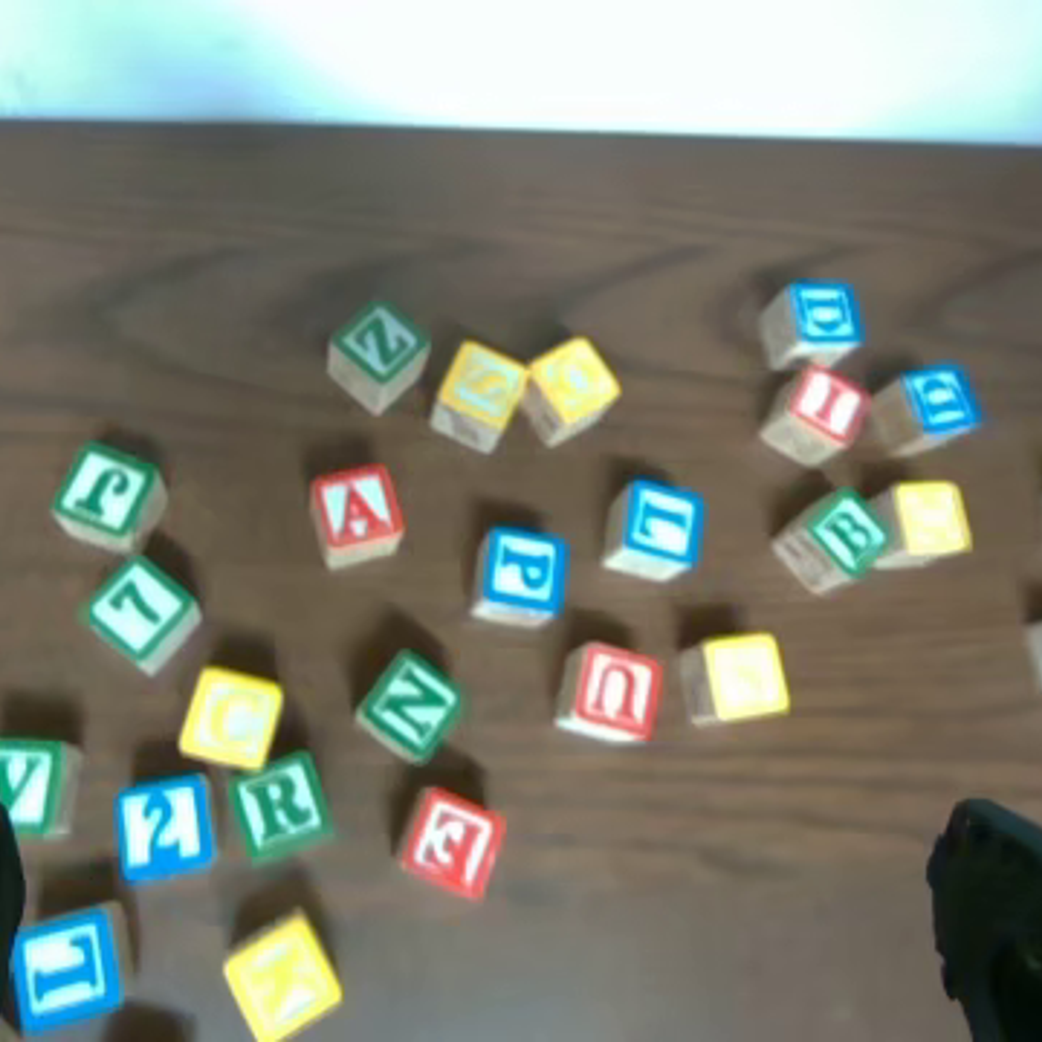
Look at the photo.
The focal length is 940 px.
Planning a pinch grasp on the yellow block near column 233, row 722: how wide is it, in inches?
1.2
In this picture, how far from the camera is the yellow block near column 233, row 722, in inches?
13.0
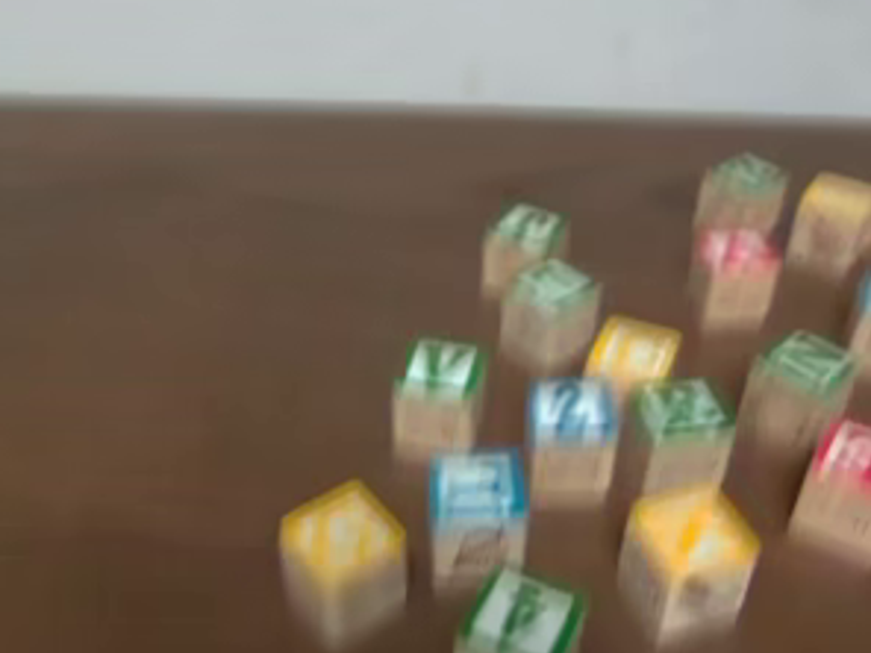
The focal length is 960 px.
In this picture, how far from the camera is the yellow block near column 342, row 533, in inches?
11.7
